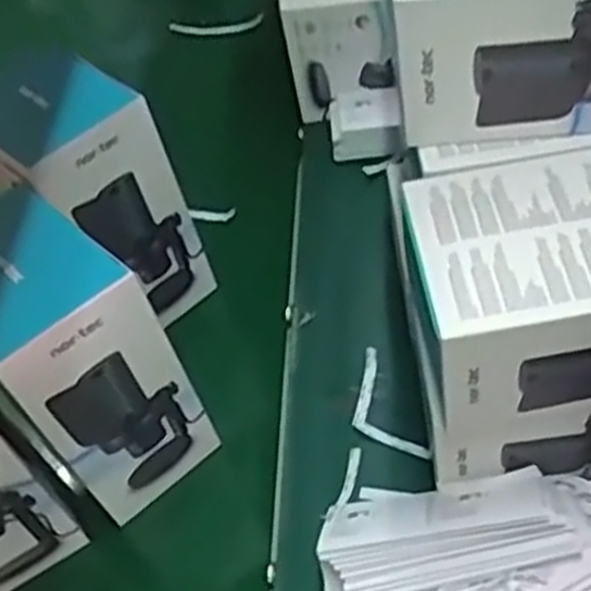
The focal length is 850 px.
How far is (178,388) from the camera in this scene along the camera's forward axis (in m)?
0.714

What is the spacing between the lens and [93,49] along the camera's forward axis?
183.3 cm

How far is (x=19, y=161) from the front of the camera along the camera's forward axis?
72.5 cm

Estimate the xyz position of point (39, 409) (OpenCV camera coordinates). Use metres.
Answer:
(-0.179, 0.084, 0.626)

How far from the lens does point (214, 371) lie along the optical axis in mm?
986

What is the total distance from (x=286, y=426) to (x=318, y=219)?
0.276 m

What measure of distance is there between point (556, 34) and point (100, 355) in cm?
38.4

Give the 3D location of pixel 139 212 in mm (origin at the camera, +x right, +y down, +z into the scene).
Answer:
(-135, -69, 804)

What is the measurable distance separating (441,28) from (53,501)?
45.9 centimetres

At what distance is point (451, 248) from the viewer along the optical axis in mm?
568

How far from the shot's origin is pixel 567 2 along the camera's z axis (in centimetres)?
55.5

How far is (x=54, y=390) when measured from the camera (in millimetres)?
626

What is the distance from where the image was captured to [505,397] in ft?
1.901

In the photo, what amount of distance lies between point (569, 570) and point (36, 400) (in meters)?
0.408

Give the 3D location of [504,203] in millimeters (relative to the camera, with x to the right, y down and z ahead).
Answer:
(145, -61, 589)

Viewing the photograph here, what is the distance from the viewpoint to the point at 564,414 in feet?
1.978

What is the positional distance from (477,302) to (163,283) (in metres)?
0.419

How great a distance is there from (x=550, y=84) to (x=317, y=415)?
1.155 feet

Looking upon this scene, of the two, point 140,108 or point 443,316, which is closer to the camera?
point 443,316
